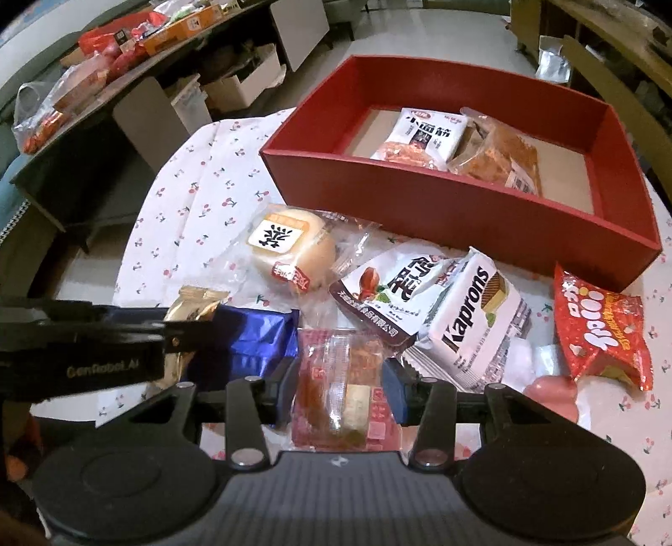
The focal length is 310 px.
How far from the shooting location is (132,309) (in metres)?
0.179

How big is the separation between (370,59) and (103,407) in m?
0.437

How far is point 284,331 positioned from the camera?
0.645 ft

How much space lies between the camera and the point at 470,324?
0.519 ft

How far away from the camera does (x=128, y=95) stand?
1.102ft

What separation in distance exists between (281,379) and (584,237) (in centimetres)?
18.2

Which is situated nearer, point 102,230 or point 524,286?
point 524,286

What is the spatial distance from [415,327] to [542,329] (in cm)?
9.4

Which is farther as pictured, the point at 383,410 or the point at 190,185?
the point at 190,185

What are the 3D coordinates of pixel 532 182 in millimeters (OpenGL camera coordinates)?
(158, 86, -203)

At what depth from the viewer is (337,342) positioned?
136 mm

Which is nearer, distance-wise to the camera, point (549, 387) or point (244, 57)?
point (549, 387)

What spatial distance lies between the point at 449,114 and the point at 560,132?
4.93 inches

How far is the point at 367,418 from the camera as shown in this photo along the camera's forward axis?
0.389 feet

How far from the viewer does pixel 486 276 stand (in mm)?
166

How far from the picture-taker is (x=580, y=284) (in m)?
0.159

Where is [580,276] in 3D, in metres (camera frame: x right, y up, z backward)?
(0.171, 0.009, -0.168)
